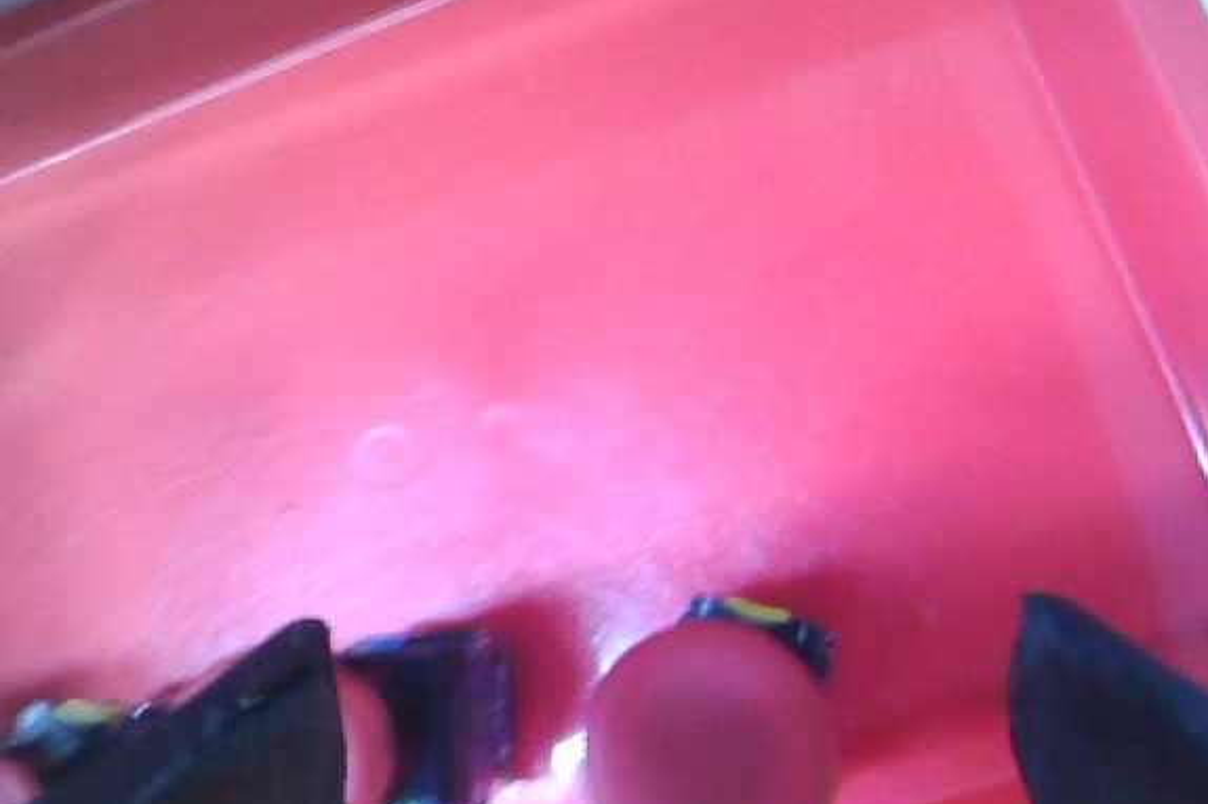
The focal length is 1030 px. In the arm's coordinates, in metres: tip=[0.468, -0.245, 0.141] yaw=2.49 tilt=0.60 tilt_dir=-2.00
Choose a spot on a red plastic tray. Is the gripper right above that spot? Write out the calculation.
Red plastic tray: at (863, 276)
Going straight down, the gripper lands at: (728, 679)
Gap right in the image ≈ 0.026 m
Gap up in the image ≈ 0.085 m
Image right, in the arm's axes = (cos(yaw), sin(yaw)) = (cos(2.49), sin(2.49)) = (-0.795, 0.606)
Image up, in the arm's axes = (-sin(yaw), cos(yaw)) = (-0.606, -0.795)
Move = gap right × image right + gap up × image up = 0.026 × (-0.795, 0.606) + 0.085 × (-0.606, -0.795) = (-0.072, -0.052) m
Goal = tip + move = (0.468, -0.245) + (-0.072, -0.052) = (0.396, -0.297) m
Distance to move = √((-0.072)² + (-0.052)²) = 0.089 m
Lined up (within 0.02 m)? 0.089 ≥ 0.02, so no
